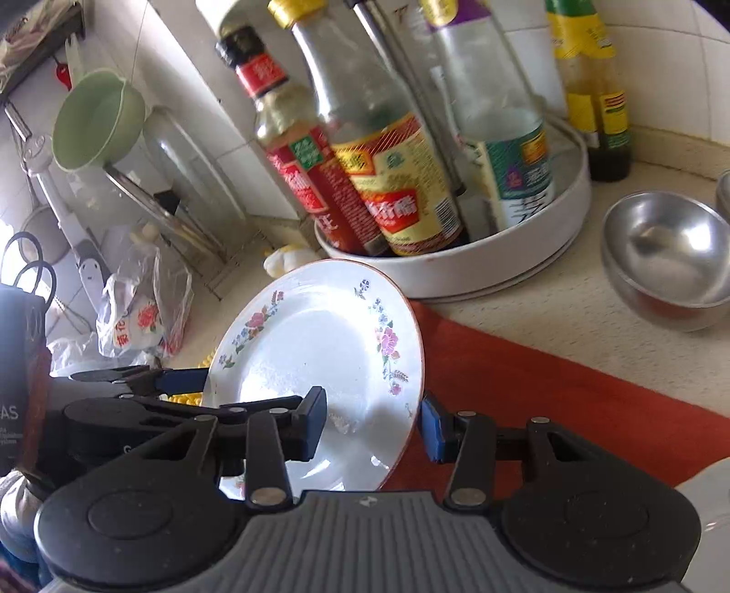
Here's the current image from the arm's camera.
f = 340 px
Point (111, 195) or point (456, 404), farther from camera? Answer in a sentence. Comparing point (456, 404) and point (111, 195), the more distant object is point (111, 195).
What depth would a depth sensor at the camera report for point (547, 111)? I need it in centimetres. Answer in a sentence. In camera coordinates, point (547, 111) has a depth of 32.8 cm.
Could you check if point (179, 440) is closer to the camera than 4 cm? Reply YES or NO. NO
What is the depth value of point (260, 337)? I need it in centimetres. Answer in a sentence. In camera coordinates, point (260, 337) has a depth of 22.0 cm.
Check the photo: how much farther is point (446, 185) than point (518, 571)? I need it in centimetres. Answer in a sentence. Relative to point (518, 571), point (446, 185) is further back by 18.9 cm.
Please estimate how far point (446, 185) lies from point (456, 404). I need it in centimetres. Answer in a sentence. In the real scene, point (446, 185) and point (456, 404) are separated by 15.3 cm, point to point.
